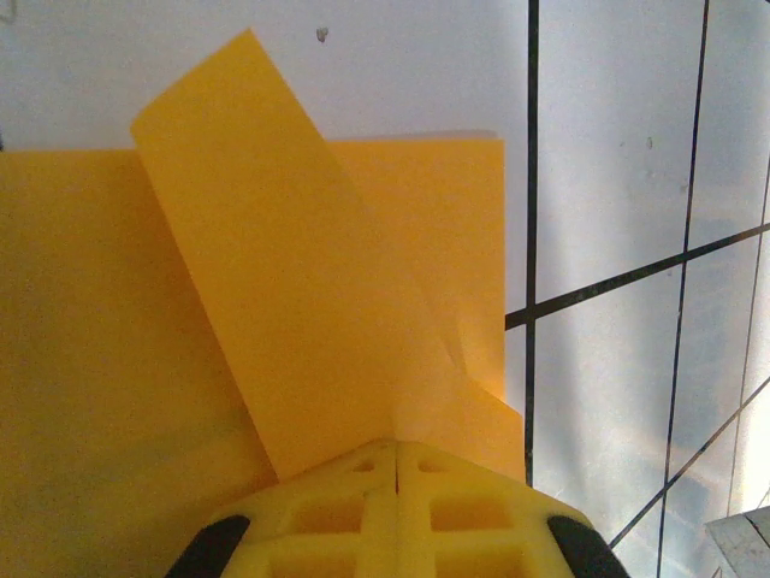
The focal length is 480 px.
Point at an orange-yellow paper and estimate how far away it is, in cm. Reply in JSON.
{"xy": [335, 346], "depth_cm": 7.5}
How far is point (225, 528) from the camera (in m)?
0.06
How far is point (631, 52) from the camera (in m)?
0.13
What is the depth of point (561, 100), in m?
0.12
